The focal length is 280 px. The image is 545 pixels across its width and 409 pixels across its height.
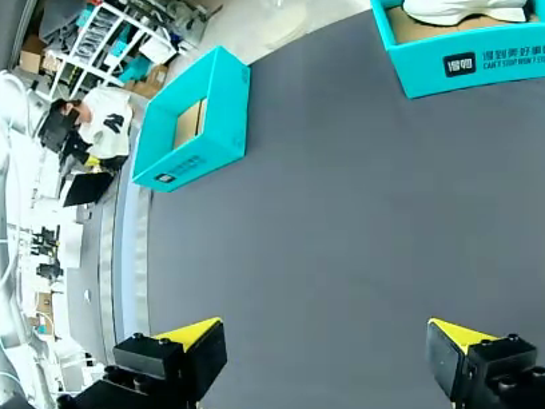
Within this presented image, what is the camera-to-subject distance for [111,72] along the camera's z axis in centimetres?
337.2

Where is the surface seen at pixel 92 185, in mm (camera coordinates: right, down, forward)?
(-1007, -120, 1326)

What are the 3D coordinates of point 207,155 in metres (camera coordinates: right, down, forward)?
(-0.162, -0.119, 0.674)

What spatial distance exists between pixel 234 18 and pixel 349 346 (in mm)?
3318

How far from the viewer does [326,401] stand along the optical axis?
0.42m

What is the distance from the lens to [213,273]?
2.206 feet

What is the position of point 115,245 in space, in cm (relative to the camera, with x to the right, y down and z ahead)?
(-77.8, 18.0, 121.3)

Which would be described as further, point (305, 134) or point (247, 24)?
point (247, 24)

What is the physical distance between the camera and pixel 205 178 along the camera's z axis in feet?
2.54

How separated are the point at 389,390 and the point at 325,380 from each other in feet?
0.40

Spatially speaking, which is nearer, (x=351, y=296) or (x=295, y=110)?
(x=351, y=296)

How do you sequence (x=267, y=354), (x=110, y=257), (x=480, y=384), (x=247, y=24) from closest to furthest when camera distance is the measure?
(x=480, y=384), (x=267, y=354), (x=110, y=257), (x=247, y=24)

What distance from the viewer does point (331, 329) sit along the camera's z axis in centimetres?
45.2

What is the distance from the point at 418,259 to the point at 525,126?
300 mm

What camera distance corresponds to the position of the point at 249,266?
601mm

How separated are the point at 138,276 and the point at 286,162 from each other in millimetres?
728

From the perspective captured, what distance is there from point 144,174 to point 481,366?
827 mm

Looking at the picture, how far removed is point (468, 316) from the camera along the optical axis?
31.8 centimetres

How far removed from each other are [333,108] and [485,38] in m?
0.34

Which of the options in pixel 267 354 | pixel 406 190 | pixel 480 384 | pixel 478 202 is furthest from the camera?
pixel 267 354

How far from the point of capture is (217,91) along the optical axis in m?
0.64

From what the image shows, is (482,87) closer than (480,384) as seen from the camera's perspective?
No

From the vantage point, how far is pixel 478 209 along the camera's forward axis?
0.34m
